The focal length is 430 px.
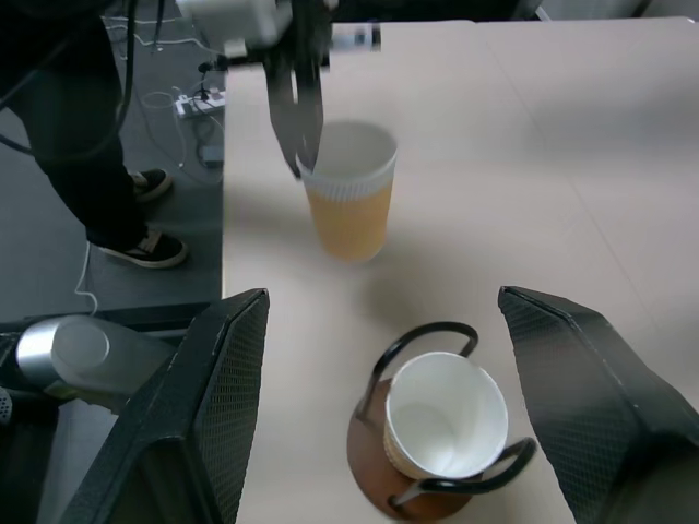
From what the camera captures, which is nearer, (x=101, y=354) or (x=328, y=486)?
(x=328, y=486)

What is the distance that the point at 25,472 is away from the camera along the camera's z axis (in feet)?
1.135

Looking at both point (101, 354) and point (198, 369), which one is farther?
point (101, 354)

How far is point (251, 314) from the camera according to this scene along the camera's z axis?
0.088 m

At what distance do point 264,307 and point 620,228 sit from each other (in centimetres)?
46.3

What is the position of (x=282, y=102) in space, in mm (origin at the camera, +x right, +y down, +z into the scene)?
(-37, -96, 258)

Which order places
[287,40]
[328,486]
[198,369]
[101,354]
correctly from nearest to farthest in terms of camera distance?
[198,369] < [287,40] < [328,486] < [101,354]

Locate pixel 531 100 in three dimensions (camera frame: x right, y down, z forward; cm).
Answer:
(24.8, -21.4, 56.5)

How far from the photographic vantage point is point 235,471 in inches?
2.85

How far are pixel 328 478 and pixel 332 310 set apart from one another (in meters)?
0.135

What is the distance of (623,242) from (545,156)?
133mm

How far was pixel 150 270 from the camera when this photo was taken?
1229 mm

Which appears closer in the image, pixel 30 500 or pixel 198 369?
pixel 198 369

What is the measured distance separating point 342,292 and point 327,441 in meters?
0.129

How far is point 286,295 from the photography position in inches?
15.25

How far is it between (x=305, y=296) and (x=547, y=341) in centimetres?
31.5

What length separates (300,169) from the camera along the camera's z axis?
28.3 cm

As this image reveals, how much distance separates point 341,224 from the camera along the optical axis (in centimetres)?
32.0

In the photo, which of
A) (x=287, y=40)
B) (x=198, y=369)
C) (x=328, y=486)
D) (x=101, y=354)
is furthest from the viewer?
(x=101, y=354)

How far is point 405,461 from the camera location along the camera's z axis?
0.251 m

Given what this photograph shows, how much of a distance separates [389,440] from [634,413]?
22.8cm

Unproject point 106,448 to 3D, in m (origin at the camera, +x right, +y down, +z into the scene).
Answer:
(-0.033, 0.026, 0.059)

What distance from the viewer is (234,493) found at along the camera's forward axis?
0.072 metres
